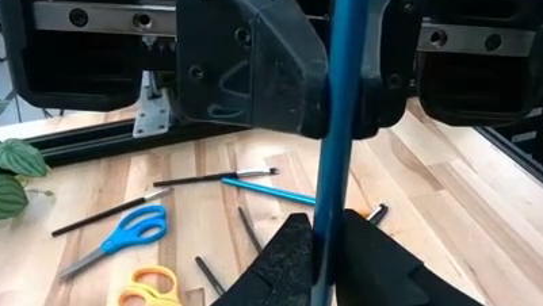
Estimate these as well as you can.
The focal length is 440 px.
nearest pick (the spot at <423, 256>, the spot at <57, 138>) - the spot at <423, 256>
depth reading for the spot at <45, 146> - 25.2 inches
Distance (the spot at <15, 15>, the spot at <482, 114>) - 6.4 inches
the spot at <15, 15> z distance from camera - 5.3 inches
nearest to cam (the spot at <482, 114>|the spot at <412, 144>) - the spot at <482, 114>
